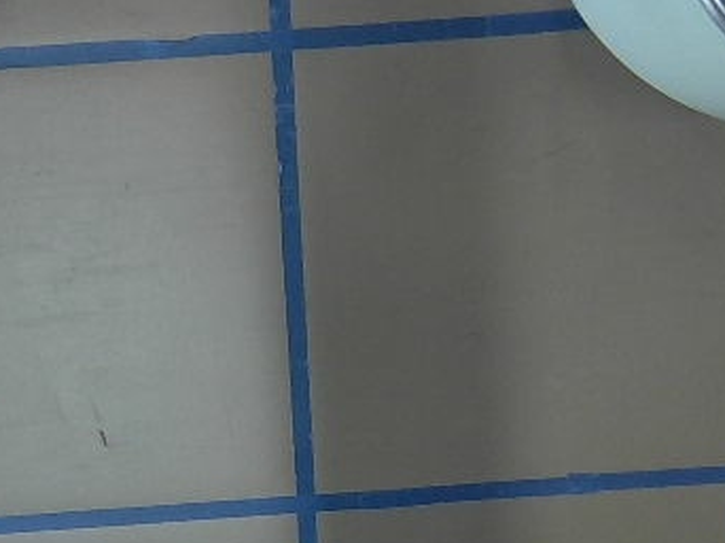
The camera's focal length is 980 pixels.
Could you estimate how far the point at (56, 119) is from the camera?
The camera is 45.4 cm from the point at (56, 119).
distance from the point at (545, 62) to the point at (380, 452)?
They're about 21.1 cm apart.
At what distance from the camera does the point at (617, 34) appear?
42.2 cm from the camera.
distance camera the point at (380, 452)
That's 51.2 cm.
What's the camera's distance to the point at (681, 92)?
Roughly 42.9 cm.
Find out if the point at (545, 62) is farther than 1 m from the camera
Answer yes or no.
no
